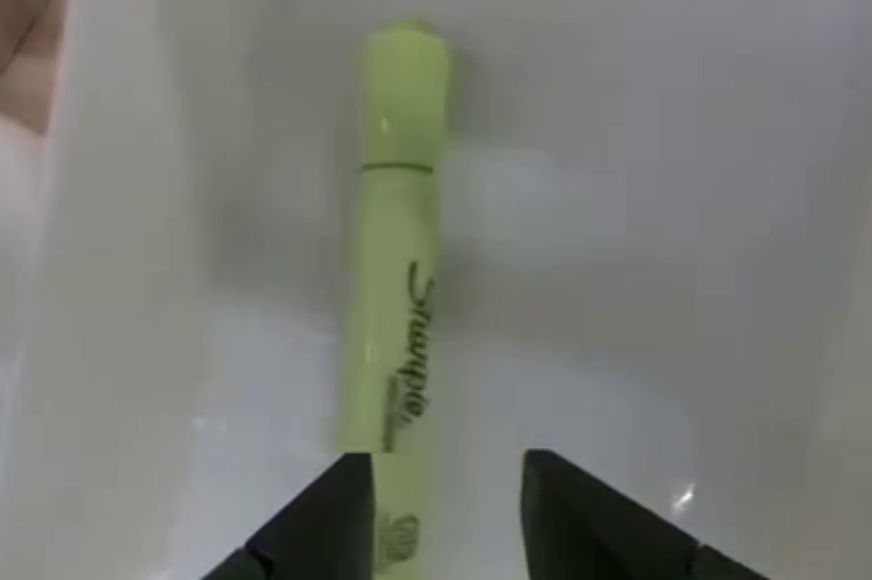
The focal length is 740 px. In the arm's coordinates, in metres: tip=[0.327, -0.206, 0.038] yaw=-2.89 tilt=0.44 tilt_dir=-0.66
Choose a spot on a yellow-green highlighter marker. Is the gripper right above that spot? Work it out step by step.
Yellow-green highlighter marker: pixel (395, 329)
Spot straight below the gripper: (493, 444)
Error right in the image ≈ -0.016 m
Error up in the image ≈ 0.024 m
Image right, in the arm's axes = (cos(yaw), sin(yaw)) = (cos(-2.89), sin(-2.89)) = (-0.969, -0.249)
Image up, in the arm's axes = (-sin(yaw), cos(yaw)) = (0.249, -0.969)
Move = error right * image right + error up * image up = -0.016 * (-0.969, -0.249) + 0.024 * (0.249, -0.969) = (0.021, -0.019) m
Target = tip + move = (0.327, -0.206) + (0.021, -0.019) = (0.348, -0.225) m
Length of the move = sqrt(0.021^2 + (-0.019)^2) = 0.028 m
Lined up (within 0.02 m)? 0.028 >= 0.02, so no
